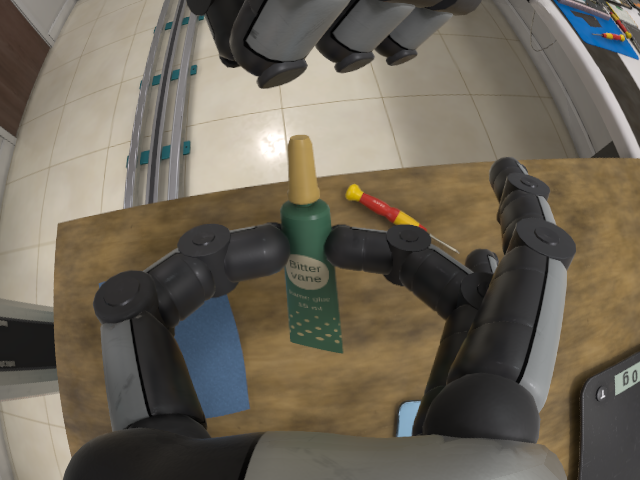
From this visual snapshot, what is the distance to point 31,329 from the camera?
1.740 feet

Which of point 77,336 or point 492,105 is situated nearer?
point 77,336

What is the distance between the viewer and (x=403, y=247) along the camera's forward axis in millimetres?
106

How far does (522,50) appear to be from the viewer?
1.312 meters

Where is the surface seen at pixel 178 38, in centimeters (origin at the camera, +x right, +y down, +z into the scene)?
(-72.0, -102.5, 136.4)

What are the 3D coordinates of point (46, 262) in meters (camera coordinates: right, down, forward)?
(-1.202, 0.099, 1.107)

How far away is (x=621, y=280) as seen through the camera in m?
0.285

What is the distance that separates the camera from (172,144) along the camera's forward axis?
1167 mm

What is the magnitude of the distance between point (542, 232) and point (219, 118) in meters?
1.342

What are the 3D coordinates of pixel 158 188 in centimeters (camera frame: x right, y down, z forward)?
(-60.9, -19.4, 113.9)

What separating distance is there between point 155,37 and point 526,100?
185.8cm

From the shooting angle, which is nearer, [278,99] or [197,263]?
[197,263]

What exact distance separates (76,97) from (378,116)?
157.8cm

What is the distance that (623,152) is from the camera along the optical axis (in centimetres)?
35.3

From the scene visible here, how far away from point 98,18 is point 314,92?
176.4 cm

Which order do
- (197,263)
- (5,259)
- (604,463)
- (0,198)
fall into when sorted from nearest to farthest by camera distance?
(197,263) → (604,463) → (5,259) → (0,198)

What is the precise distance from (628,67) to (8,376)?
4.467ft

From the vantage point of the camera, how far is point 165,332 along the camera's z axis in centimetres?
8.0

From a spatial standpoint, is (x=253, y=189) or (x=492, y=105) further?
(x=492, y=105)

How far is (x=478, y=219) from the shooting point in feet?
1.020

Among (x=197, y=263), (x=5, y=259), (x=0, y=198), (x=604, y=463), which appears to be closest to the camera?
(x=197, y=263)

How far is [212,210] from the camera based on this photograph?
32.3 cm

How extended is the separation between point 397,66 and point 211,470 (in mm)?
1508
